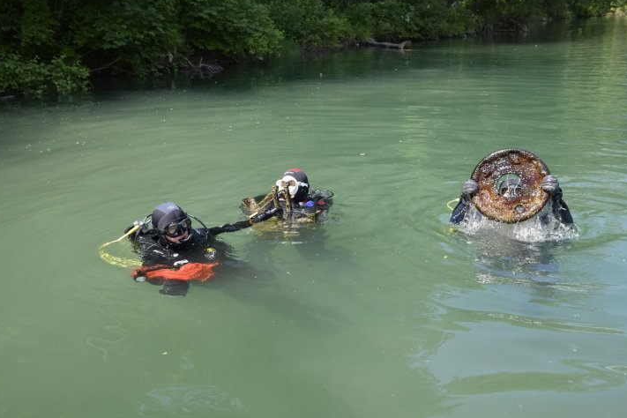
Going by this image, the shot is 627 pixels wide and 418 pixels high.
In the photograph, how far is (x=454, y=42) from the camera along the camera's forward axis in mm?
35767

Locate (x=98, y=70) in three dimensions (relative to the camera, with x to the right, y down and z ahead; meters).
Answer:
(-7.44, -4.77, 21.39)

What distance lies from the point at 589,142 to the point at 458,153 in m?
2.32

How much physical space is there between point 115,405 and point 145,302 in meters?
1.45

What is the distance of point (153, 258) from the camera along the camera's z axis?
5.79 m

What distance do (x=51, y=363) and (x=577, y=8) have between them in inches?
2509

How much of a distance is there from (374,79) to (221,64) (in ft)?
26.3

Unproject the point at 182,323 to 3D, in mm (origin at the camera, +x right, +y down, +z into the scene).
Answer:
(-1084, 949, 5149)

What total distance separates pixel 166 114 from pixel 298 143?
15.1 ft

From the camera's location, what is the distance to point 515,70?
2047 centimetres

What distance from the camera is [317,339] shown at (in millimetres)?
4833

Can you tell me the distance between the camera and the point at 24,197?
844 centimetres

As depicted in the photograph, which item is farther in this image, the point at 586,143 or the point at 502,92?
the point at 502,92

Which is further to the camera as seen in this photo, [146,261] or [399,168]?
[399,168]

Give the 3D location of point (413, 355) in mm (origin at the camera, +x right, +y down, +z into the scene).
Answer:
(737, 1086, 4581)

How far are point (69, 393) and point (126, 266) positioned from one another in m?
2.01

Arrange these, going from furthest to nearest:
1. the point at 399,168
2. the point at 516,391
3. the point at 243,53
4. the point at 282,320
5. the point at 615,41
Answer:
1. the point at 615,41
2. the point at 243,53
3. the point at 399,168
4. the point at 282,320
5. the point at 516,391

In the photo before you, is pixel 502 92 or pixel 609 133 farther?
pixel 502 92

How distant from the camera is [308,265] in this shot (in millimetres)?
6187

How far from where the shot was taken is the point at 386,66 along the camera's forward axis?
23.5 m

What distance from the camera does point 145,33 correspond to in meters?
19.8

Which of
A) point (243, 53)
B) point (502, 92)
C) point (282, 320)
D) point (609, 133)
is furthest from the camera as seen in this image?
point (243, 53)

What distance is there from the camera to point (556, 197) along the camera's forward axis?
19.8ft
